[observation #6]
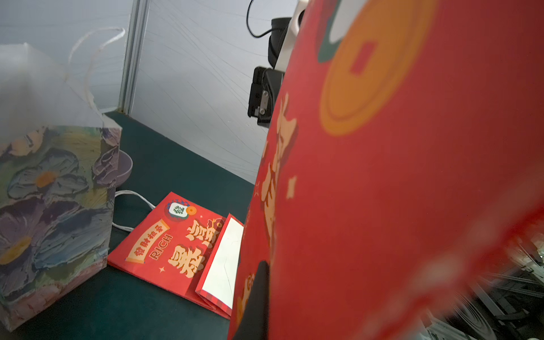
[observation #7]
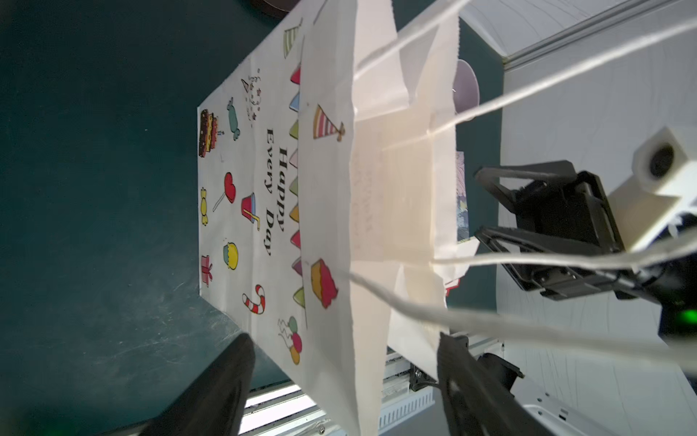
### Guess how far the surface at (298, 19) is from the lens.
Around 13.0 cm.

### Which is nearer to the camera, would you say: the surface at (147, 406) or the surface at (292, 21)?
I'd say the surface at (292, 21).

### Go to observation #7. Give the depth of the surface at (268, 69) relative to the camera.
Approximately 15.6 cm.

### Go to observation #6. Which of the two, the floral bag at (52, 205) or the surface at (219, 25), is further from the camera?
The surface at (219, 25) lies farther out.

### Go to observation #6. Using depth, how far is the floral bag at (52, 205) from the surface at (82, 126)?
~9.1 cm

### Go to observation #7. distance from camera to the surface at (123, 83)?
Its depth is about 25.4 cm.

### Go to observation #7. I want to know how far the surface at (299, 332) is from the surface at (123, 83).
Just about 30.3 cm.

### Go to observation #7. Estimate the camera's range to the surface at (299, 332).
About 12.6 cm.

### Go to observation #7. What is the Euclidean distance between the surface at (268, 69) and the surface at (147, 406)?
Best guess: 34.3 cm.

